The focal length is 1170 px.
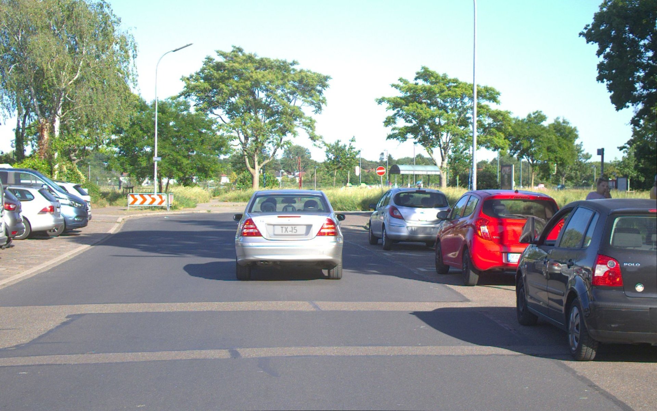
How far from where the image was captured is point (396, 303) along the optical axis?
1566cm

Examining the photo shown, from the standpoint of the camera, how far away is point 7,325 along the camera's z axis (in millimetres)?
13332

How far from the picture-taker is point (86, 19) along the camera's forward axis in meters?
66.2

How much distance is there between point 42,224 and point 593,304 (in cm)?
2381

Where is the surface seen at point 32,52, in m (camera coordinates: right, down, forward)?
(-16.87, -8.50, 67.36)

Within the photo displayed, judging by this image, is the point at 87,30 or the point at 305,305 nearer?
the point at 305,305

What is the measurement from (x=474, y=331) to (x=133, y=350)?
149 inches

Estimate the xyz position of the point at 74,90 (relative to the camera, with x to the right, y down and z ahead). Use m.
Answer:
(-13.36, -5.84, 62.21)

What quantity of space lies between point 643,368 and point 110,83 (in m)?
57.9

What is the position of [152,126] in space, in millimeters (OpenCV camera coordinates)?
(-10436, -4454, 70294)

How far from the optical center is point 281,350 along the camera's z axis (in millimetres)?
11277

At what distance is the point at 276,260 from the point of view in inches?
682

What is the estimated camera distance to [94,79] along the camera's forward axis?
60.7 meters

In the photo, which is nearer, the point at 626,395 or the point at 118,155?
the point at 626,395

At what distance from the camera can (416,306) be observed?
15328 millimetres

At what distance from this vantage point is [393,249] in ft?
92.6

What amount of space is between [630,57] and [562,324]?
4542cm

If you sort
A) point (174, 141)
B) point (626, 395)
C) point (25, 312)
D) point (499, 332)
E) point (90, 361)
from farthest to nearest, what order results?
point (174, 141) → point (25, 312) → point (499, 332) → point (90, 361) → point (626, 395)

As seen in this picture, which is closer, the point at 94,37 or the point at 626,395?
the point at 626,395

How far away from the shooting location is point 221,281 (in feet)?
62.5

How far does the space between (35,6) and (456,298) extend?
170 feet

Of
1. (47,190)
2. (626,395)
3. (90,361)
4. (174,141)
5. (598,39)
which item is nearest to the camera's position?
(626,395)

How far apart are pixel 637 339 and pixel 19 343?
6.04 metres
